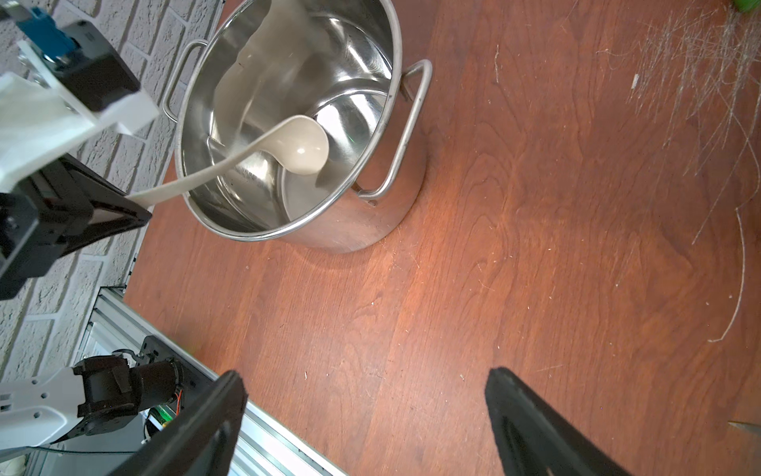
Input: From fingertips to the steel pot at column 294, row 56, what's the distance? (Unit: cm)
Output: 39.3
Input: Quick check: fingertips to the spoon, along the approach axis, how far? (Unit: cm)
Output: 28.7
Input: I need to point straight at the spoon. How much left/right, how much up/down? (Unit: cm)
Output: left 9.6, up 3.5
